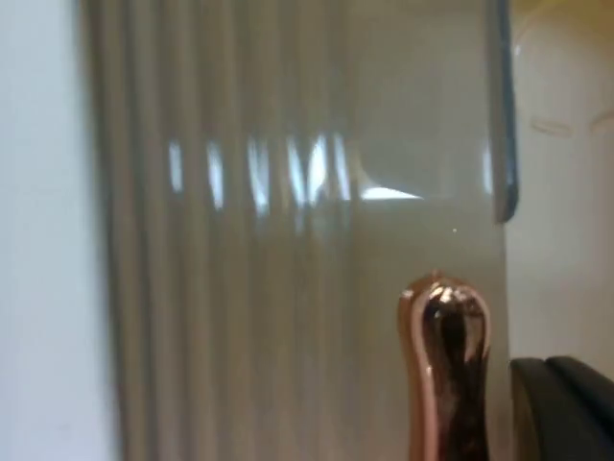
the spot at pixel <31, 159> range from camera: 37.9 cm
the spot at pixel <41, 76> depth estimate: 38.4 cm
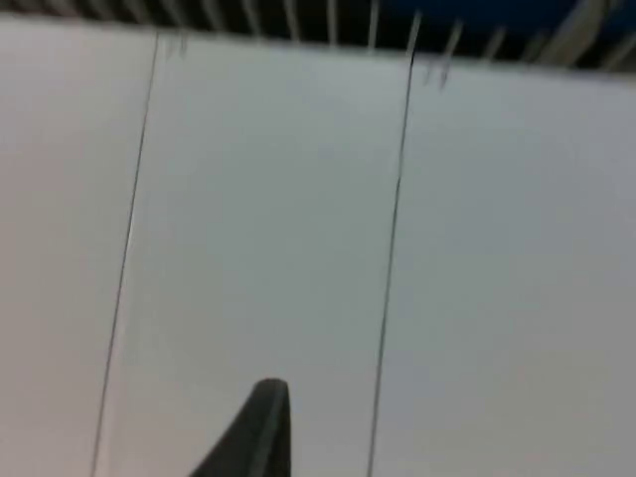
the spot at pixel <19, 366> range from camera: 89.1 cm
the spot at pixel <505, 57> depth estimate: 276.0 cm
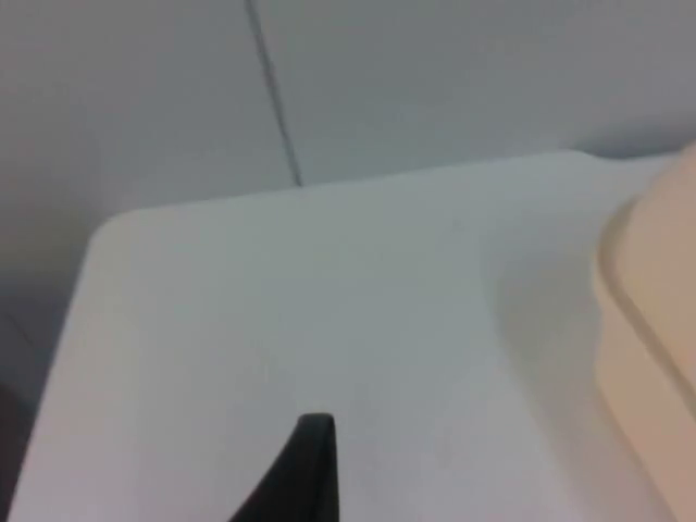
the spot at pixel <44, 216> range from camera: 69.0 cm
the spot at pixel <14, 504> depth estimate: 49.3 cm
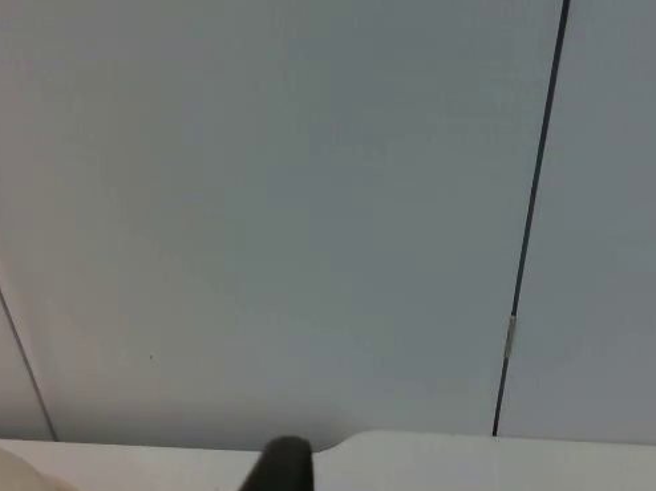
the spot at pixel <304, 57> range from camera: 49.9 cm
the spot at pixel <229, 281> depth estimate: 62.4 cm
